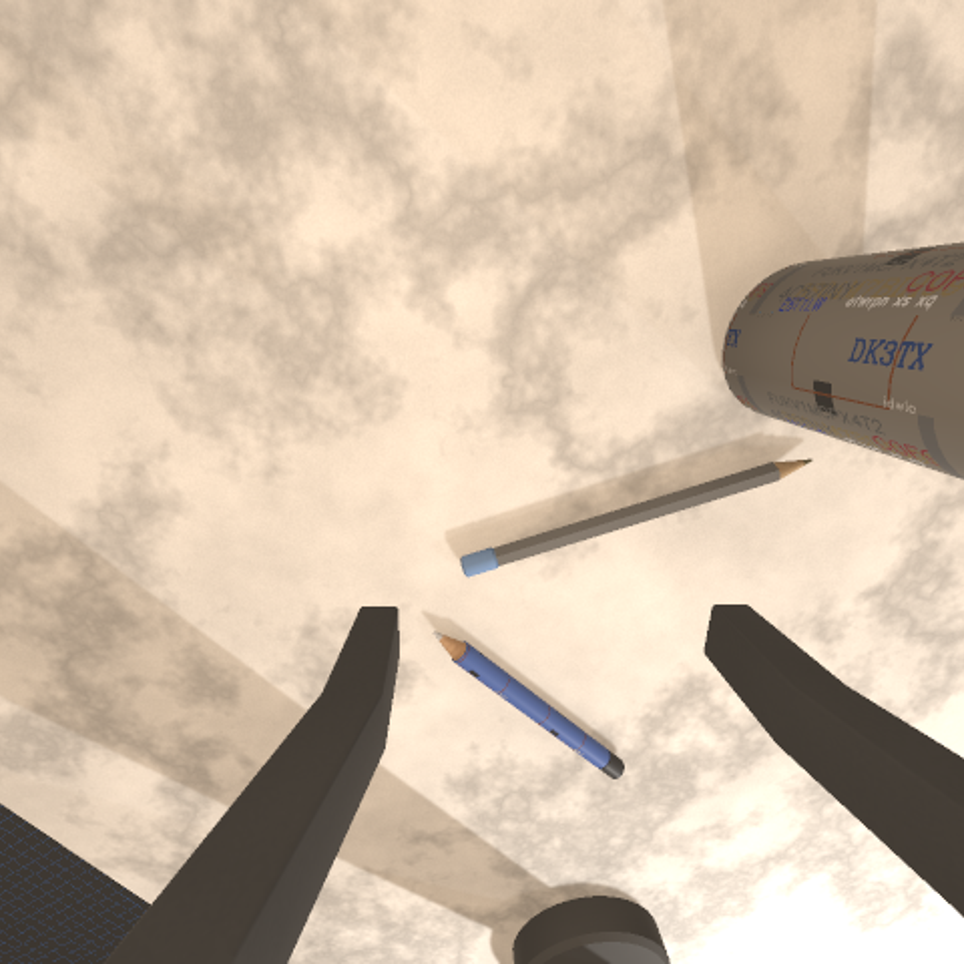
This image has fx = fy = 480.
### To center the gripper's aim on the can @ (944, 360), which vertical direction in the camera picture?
up

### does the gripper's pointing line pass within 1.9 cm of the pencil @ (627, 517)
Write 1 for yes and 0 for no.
0

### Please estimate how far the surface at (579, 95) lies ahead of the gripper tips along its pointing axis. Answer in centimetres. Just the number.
7.7

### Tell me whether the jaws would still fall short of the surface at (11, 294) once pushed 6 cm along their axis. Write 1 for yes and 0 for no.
1

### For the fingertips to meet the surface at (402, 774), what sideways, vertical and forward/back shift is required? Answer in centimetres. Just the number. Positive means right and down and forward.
(-4.9, +14.1, +8.7)

